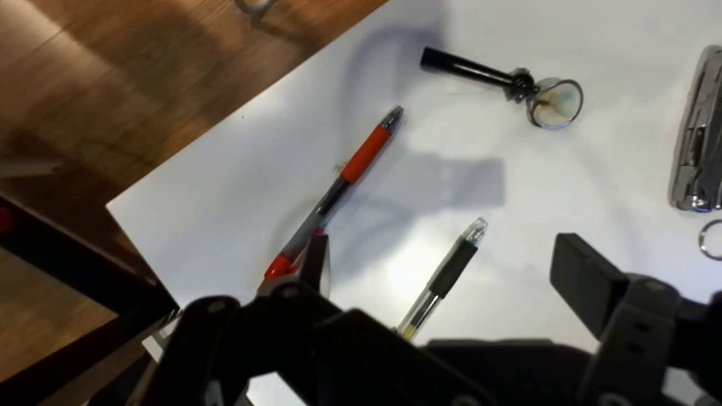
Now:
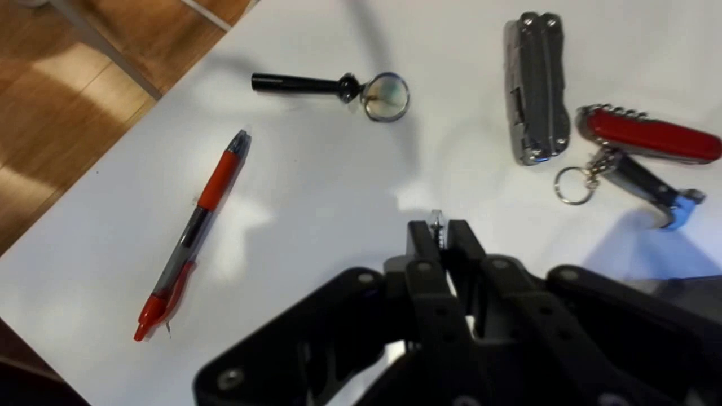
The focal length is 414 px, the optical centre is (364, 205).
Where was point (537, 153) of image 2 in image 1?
[701, 203]
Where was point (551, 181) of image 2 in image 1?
[699, 229]
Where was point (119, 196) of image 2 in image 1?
[260, 147]
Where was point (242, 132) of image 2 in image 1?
[399, 108]
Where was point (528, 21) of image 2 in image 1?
out of view
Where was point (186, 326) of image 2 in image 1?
hidden
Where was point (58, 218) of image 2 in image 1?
[197, 157]
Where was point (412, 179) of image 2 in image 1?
[557, 194]
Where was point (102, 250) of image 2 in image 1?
[236, 199]
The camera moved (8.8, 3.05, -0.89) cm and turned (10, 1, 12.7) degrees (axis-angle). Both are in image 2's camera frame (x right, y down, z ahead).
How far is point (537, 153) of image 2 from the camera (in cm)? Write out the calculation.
Match in image 1: (701, 203)
Lens distortion: small
With the camera's turn undone = (701, 203) rotated by (-10, -1, -12.7) degrees = (688, 202)
Shift in x = 688 − 537 = 151 px
Pixels from centre = 688 − 364 = 324 px
Depth = (focal length × move right − pixels from centre × move ahead) ÷ shift = (414 × 8.8 − 324 × (-0.89)) ÷ 151 = (3643.2 − (-288.36)) ÷ 151 = 3931.56 ÷ 151 = 26.0 cm
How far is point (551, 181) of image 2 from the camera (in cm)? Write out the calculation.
Match in image 1: (699, 229)
Lens distortion: small
With the camera's turn undone = (699, 229) rotated by (-10, -1, -12.7) degrees = (695, 227)
Shift in x = 695 − 551 = 144 px
Pixels from centre = 695 − 364 = 331 px
Depth = (focal length × move right − pixels from centre × move ahead) ÷ shift = (414 × 8.8 − 331 × (-0.89)) ÷ 144 = (3643.2 − (-294.59)) ÷ 144 = 3937.79 ÷ 144 = 27.3 cm
